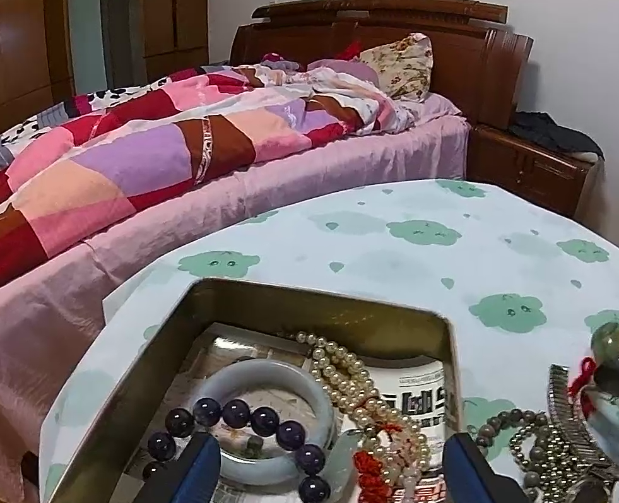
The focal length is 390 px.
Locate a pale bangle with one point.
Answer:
[263,401]

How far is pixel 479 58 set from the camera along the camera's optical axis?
1.49m

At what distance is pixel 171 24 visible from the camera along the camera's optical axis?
9.237 feet

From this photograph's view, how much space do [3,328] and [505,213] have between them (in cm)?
80.6

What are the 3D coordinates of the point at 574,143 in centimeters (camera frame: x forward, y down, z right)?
(133.3, -52.6, 109.2)

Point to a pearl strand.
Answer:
(358, 388)

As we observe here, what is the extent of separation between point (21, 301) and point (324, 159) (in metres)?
0.83

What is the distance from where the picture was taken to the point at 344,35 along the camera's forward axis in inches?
77.51

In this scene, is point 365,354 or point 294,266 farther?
point 294,266

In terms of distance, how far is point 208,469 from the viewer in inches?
3.64

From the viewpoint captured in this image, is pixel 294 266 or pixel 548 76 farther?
pixel 548 76

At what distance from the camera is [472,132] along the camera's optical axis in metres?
1.53

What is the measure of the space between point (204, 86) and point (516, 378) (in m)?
1.29

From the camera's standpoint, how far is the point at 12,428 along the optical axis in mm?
554

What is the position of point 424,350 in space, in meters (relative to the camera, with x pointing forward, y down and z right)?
(0.215, 0.057, 0.068)

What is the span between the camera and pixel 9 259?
1.889 ft

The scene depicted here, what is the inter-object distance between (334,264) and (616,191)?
181.1cm

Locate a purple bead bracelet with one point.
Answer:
(311, 459)

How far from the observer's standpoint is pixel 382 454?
0.518 ft

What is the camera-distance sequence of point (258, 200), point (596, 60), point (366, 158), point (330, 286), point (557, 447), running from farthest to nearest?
1. point (596, 60)
2. point (366, 158)
3. point (258, 200)
4. point (330, 286)
5. point (557, 447)
